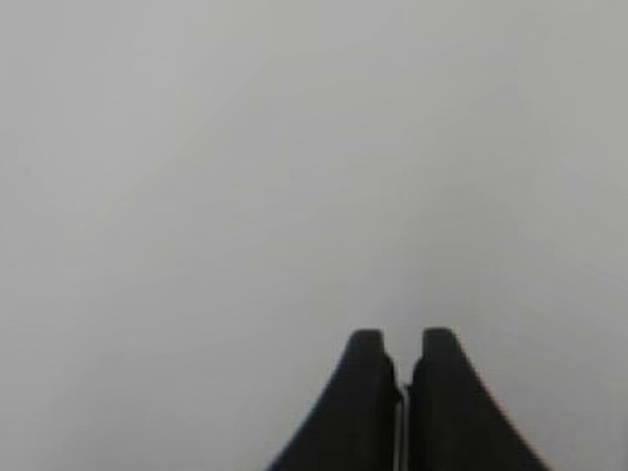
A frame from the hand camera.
Of pixel (x=157, y=395) and pixel (x=459, y=402), the more distant from the viewpoint is pixel (x=157, y=395).
The camera's distance to pixel (x=152, y=262) comes out to 29.7 centimetres.
The straight-line distance between pixel (x=152, y=262) and pixel (x=459, y=402) is 21.3 centimetres.
Of pixel (x=112, y=31) and pixel (x=273, y=368), the lower depth value goes to pixel (x=273, y=368).
From the lens, pixel (x=175, y=333) is about 28.1 centimetres away.
Pixel (x=112, y=31) and pixel (x=157, y=395) are 15.1 centimetres apart.
The 3D distance between pixel (x=175, y=333) and pixel (x=273, y=368) comes to 4.1 centimetres.
The z-distance from the camera to pixel (x=515, y=288) is 22.4 centimetres.
